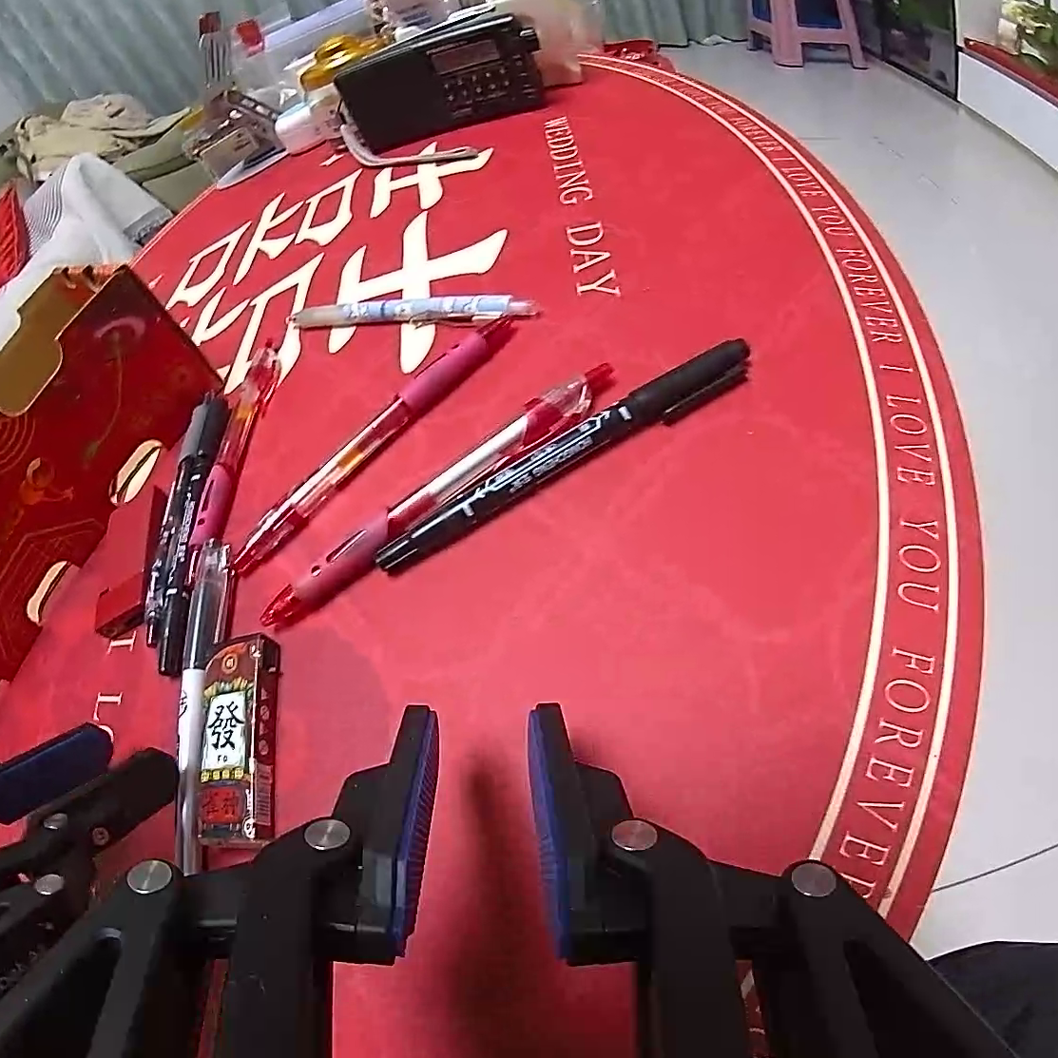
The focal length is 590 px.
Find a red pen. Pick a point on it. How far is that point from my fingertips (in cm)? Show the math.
Where the fingertips would meet: pixel (489, 734), depth: about 12.9 cm
Red pen: pixel (570, 400), depth: about 18.2 cm
Forward = object depth - fingertip depth = 18.2 - 12.9 = 5.3 cm
Right of the fingertips: about 2.7 cm
Down from the fingertips: about -9.2 cm
Distance = sqrt(forward^2 + right^2 + down^2) = sqrt(5.3^2 + 2.7^2 + (-9.2)^2) = 11.0 cm
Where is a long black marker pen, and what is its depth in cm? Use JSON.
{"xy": [670, 395], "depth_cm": 17.1}
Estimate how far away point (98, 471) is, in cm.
24.0
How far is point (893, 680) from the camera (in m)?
0.12
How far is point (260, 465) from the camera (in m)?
0.23
